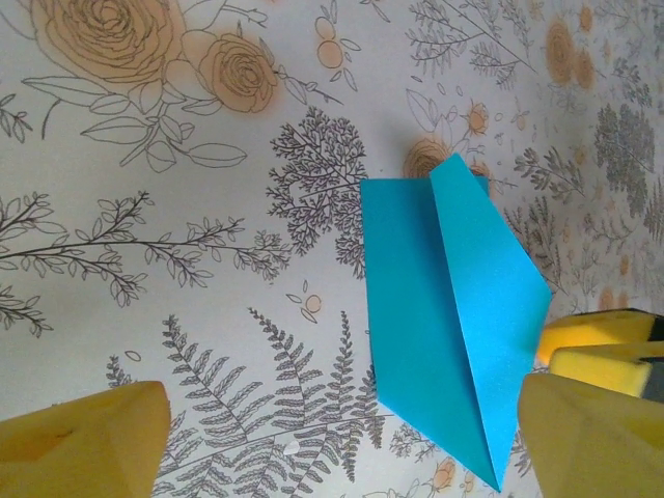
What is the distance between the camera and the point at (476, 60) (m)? 0.227 m
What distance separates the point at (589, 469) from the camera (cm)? 6.9 cm
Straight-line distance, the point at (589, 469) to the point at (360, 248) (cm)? 12.1 cm
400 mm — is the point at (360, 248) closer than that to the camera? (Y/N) Y
